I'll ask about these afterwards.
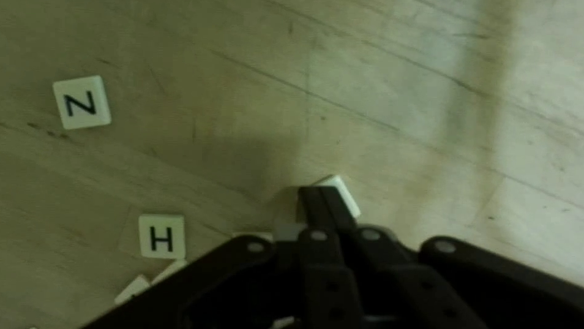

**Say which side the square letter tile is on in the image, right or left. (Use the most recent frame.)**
Left

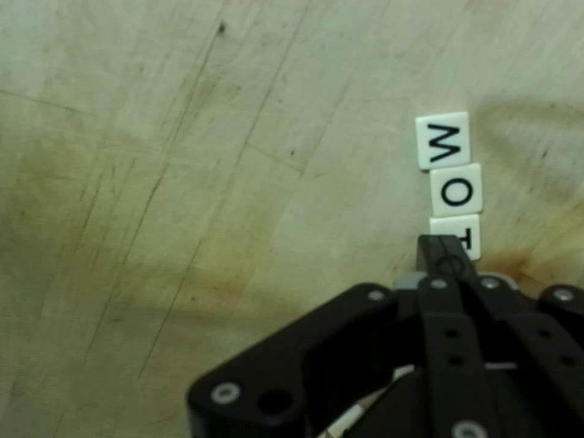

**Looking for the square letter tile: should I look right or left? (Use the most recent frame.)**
Right

